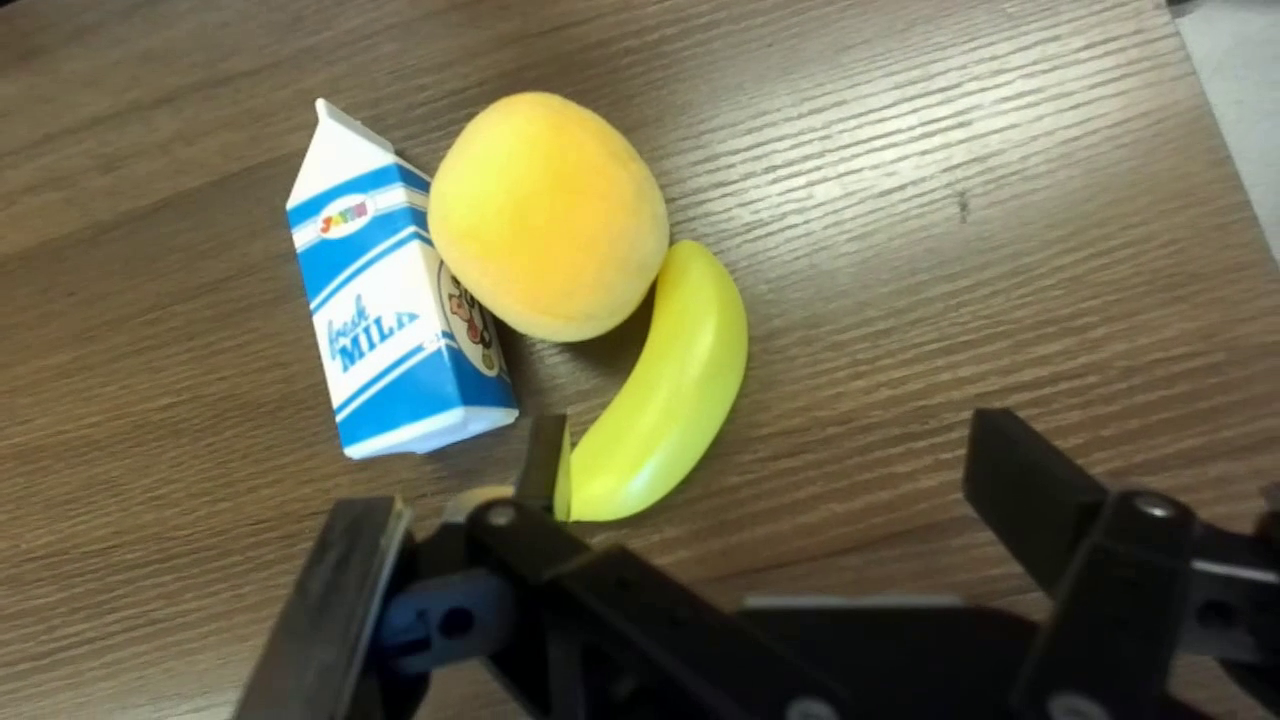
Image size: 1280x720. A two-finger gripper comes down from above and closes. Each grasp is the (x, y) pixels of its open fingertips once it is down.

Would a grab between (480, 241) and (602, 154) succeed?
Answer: No

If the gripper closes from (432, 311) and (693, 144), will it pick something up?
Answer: Yes

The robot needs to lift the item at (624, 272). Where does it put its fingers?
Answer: [[468, 336], [660, 123]]

